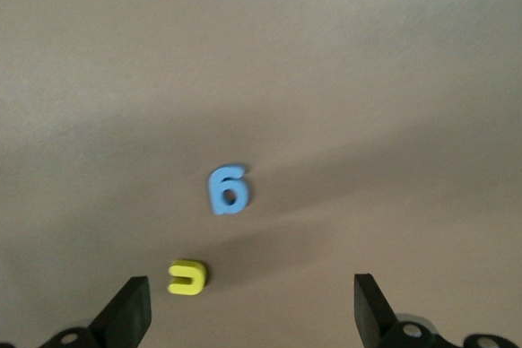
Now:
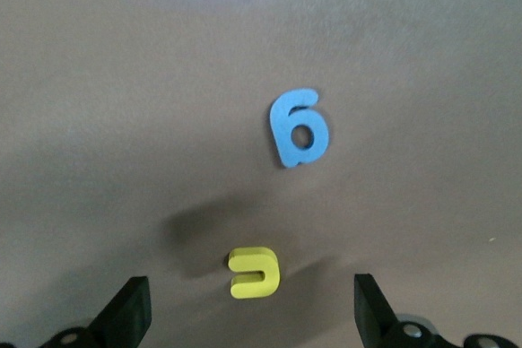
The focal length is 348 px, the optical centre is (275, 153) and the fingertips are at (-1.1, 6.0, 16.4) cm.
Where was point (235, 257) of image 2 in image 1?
[174, 266]
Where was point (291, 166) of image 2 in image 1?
[218, 214]
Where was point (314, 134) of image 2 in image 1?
[237, 196]
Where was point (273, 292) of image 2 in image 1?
[197, 293]
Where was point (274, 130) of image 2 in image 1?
[210, 191]
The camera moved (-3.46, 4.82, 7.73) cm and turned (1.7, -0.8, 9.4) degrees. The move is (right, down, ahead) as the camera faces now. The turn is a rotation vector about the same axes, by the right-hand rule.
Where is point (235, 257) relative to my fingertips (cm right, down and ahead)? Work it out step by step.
In image 1: (174, 266)
Lens distortion: small
Corrected for the turn = (174, 266) rotated by (-1.7, 0.8, -9.4) degrees = (199, 292)
Disparity in x = 199 - 235 = -36 px
Pixels from centre = 199 - 275 = -76 px
Depth = (focal length * move right - pixels from centre * move ahead) / disparity = (348 * (-3.46) - (-76) * 7.73) / (-36) = (-1204.08 - (-587.48)) / (-36) = -616.6 / (-36) = 17.1 cm
Right of the camera = (x - centre x) * depth / focal length = (235 - 275) * 17.1 / 348 = -2.0 cm
Down from the camera = (y - centre y) * depth / focal length = (257 - 153) * 17.1 / 348 = 5.1 cm
From the fingertips = (right, down, depth) - fingertips = (-2.0, 5.1, 17.1) - (-1.1, 6.0, 16.4) = (-0.9, -0.9, 0.7) cm
Would the fingertips close on that exact spot? maybe
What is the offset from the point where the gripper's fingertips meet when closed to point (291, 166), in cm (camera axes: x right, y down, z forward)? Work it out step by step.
In image 1: (218, 214)
Lens distortion: small
Corrected for the turn = (218, 214) rotated by (-1.7, 0.8, -9.4) degrees = (234, 233)
Disparity in y = 233 - 166 = 67 px
Pixels from centre = 233 - 153 = 80 px
Depth = (focal length * move down - pixels from centre * move ahead) / disparity = (348 * 4.82 - 80 * 7.73) / 67 = (1677.36 - 618.4) / 67 = 1058.96 / 67 = 15.8 cm
Right of the camera = (x - centre x) * depth / focal length = (291 - 275) * 15.8 / 348 = 0.7 cm
Down from the camera = (y - centre y) * depth / focal length = (166 - 153) * 15.8 / 348 = 0.6 cm
From the fingertips = (right, down, depth) - fingertips = (0.7, 0.6, 15.8) - (-1.1, 6.0, 16.4) = (1.8, -5.4, -0.6) cm
Would the fingertips close on that exact spot? no
